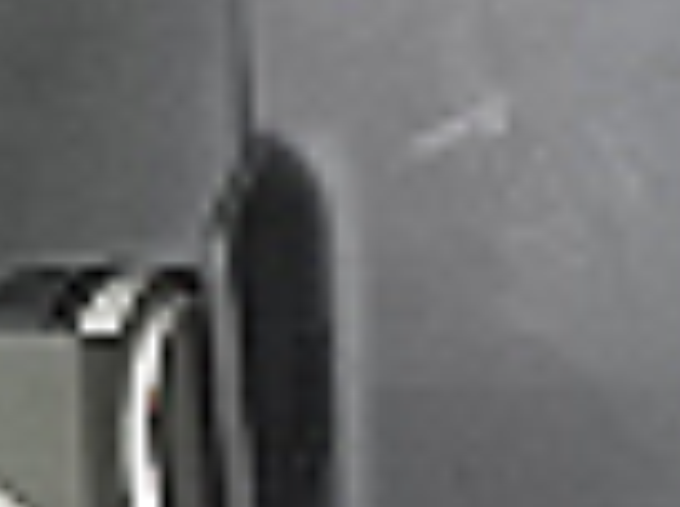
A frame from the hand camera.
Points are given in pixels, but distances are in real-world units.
Input: How far is it from the spot at pixel <500, 206> over to the spot at pixel <20, 486>?
Output: 19.3cm
Input: Tell me how far into the scene the spot at pixel <500, 206> sits, measured from the camera.
Output: 42.9cm
Input: Work out how far the spot at pixel <380, 100> is from the camera's viewpoint.
Output: 45.0cm
Input: So which is further, the spot at pixel <20, 486> or the spot at pixel <473, 366>?
Output: The spot at pixel <473, 366>
Input: If I'm looking through this camera, how far away is the spot at pixel <220, 473>?
Output: 41.1cm
Input: Determine whether the spot at pixel <673, 20> is positioned at a distance of less than 56cm from the camera. Reply YES or NO.
Output: YES
Input: how far away is the spot at pixel <540, 420> from the camera in this shot
Output: 41.2cm
Input: What is the true 3D distance from the spot at pixel <220, 473> to the spot at pixel <380, 100>?
Output: 14.9cm
